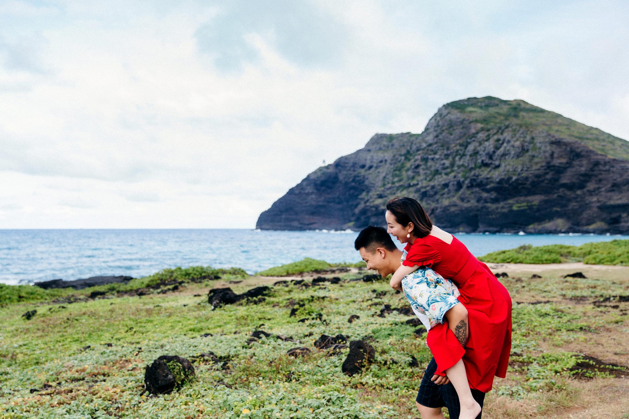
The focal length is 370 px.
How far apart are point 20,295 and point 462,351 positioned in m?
30.6

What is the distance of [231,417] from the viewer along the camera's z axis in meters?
5.65

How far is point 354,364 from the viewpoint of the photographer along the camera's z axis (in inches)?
318

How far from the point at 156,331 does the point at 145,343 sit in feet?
5.86

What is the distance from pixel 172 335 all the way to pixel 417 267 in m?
11.8

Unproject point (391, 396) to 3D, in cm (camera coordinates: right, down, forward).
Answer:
(140, 341, 679)

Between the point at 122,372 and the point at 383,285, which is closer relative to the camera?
the point at 122,372

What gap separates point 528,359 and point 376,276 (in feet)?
50.2

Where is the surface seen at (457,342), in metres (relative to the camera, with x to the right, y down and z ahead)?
(1.16, 1.08, 3.04)

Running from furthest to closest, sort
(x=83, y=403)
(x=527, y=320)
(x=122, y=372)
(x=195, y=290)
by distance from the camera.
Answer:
(x=195, y=290) > (x=527, y=320) > (x=122, y=372) > (x=83, y=403)

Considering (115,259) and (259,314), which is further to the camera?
(115,259)

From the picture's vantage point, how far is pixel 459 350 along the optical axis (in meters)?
3.02

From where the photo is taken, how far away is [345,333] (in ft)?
37.0

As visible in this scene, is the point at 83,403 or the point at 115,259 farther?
the point at 115,259

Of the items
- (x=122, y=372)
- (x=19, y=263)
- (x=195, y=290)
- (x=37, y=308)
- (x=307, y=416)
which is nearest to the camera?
(x=307, y=416)

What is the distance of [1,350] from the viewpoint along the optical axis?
11.8 metres

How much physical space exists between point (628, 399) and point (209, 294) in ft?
56.6

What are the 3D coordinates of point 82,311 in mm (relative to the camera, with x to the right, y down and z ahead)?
(-11085, 4866, 17875)

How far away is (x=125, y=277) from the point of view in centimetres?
3269

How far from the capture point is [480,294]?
312cm

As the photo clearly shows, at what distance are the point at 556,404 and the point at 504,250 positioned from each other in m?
30.2

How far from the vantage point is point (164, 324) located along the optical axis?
14.6m

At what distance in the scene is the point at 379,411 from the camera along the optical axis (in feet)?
19.7
